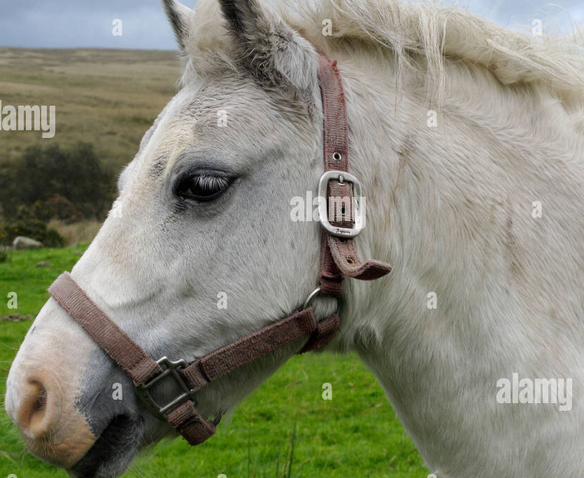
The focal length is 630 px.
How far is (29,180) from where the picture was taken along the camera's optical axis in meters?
29.8

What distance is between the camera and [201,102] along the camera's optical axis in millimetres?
2230

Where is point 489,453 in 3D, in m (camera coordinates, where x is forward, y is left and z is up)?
(2.17, -0.69, -0.75)

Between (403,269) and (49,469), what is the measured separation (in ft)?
19.6

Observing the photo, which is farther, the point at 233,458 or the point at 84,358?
the point at 233,458

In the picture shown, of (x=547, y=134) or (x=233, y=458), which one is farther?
(x=233, y=458)

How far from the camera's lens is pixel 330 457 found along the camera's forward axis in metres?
7.31

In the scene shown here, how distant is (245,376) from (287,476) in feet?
8.68

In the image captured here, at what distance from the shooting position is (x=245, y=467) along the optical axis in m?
6.90

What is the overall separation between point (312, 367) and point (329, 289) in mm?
8331

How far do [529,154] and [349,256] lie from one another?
0.79 m

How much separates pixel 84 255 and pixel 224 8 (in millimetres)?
973

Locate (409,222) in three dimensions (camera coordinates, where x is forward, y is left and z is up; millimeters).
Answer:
(2168, -406, 56)

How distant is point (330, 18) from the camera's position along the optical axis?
2.40m

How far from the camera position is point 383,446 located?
773 cm

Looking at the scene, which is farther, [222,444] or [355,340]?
[222,444]

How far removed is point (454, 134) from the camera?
2.25 metres

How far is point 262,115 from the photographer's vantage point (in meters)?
2.16

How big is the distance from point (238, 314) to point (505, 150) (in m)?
1.12

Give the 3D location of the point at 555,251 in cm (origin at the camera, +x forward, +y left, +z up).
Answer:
(219, -93, -4)

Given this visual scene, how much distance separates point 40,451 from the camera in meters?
2.09
